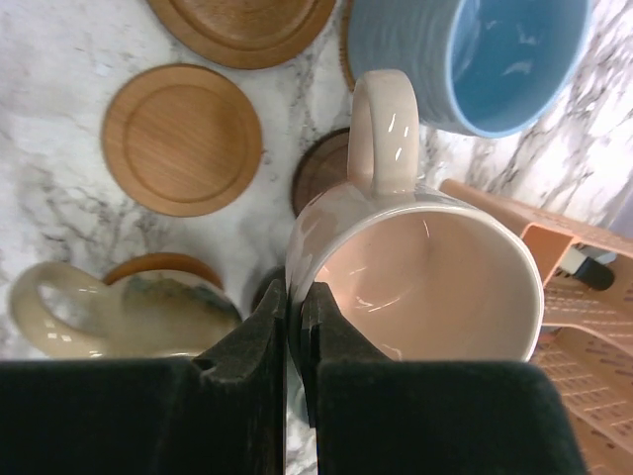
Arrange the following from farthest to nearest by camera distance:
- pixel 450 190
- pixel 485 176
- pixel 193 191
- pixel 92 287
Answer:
pixel 485 176, pixel 450 190, pixel 193 191, pixel 92 287

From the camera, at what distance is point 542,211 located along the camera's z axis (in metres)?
0.392

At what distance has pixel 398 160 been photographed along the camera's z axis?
120 millimetres

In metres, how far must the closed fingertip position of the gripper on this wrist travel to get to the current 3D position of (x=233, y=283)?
0.155

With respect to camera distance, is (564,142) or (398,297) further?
(564,142)

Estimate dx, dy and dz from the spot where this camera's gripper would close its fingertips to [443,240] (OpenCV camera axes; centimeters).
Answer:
(6.3, -1.7, 2.5)

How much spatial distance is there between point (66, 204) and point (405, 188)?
0.196 m

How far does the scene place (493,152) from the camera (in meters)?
0.340

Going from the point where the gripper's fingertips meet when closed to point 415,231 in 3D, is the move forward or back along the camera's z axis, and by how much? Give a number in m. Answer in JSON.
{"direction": "forward", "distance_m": 0.033}

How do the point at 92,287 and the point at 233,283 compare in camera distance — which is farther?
the point at 233,283

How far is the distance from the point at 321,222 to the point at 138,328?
0.114m

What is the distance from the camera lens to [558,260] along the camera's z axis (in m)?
0.300

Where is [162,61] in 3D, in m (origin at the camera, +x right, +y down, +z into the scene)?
(-0.083, -0.095, 0.207)

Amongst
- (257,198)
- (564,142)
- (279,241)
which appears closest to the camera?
(257,198)

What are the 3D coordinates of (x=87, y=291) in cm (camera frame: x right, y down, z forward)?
(-12.1, 2.7, 20.2)

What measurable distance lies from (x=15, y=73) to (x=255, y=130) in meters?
0.120

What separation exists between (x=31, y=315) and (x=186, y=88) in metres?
0.134

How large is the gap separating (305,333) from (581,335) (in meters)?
0.554

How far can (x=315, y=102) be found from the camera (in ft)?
0.828

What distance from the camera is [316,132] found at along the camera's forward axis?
262 mm

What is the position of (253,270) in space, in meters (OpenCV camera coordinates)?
(-0.049, 0.024, 0.295)

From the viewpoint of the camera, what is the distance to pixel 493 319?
6.05 inches

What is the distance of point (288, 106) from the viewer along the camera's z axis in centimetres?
24.6

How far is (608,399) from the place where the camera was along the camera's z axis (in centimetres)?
43.9

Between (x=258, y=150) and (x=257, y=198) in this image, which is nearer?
(x=258, y=150)

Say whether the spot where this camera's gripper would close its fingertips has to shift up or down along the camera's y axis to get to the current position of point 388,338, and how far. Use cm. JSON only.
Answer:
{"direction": "down", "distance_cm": 2.8}

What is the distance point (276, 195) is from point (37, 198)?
0.140m
